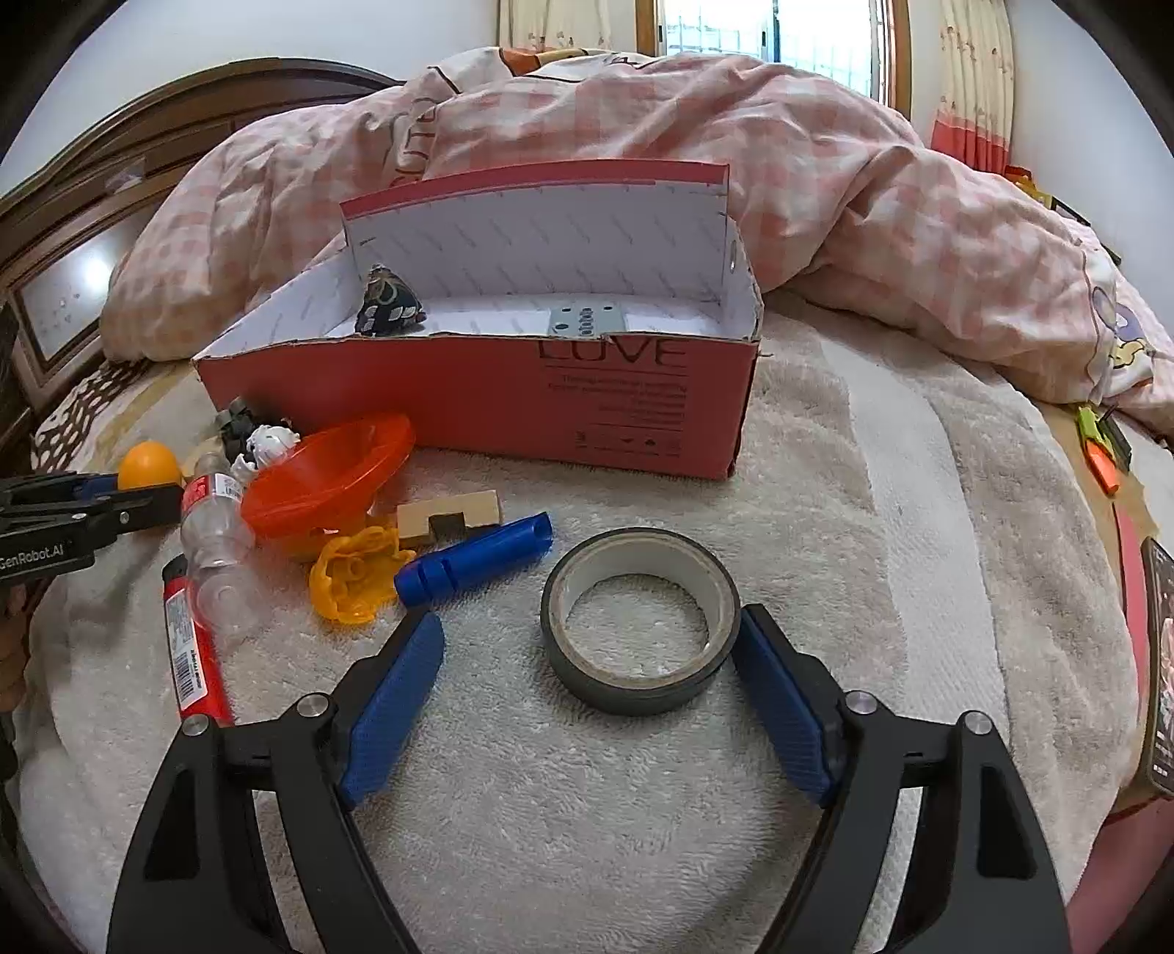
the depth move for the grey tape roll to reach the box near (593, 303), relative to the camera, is farther
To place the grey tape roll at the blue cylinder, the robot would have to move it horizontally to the left in the image.
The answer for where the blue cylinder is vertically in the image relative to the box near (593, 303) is down.
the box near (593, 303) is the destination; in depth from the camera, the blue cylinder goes farther
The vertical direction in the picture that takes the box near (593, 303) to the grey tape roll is down.
